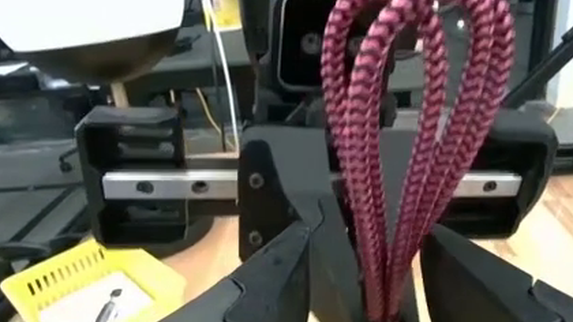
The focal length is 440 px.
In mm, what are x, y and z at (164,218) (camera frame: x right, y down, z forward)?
(-48, 23, 182)

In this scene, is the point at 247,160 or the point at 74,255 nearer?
the point at 247,160

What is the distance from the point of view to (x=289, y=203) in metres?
0.143

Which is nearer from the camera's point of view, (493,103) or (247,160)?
(493,103)

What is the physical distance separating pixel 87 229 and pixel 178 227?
18.51 inches

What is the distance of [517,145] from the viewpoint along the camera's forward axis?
174 mm

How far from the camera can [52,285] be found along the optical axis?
469 millimetres

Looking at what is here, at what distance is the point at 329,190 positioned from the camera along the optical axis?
145 mm

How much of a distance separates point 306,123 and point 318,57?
0.026 meters

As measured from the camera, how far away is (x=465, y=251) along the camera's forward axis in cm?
8.5

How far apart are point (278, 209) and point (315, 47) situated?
6.5 centimetres

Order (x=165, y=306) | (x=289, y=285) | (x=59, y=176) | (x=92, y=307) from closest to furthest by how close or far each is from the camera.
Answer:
(x=289, y=285)
(x=165, y=306)
(x=92, y=307)
(x=59, y=176)

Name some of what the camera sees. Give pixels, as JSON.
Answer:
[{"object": "strands", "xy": [414, 97]}]

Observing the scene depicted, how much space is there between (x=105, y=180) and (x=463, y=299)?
13.2cm

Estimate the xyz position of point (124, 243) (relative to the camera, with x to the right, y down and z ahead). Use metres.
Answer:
(-0.063, 0.033, 0.181)

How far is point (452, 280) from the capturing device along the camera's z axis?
0.287ft

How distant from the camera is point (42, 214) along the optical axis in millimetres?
2542

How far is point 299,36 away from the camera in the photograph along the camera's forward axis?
16.9 cm
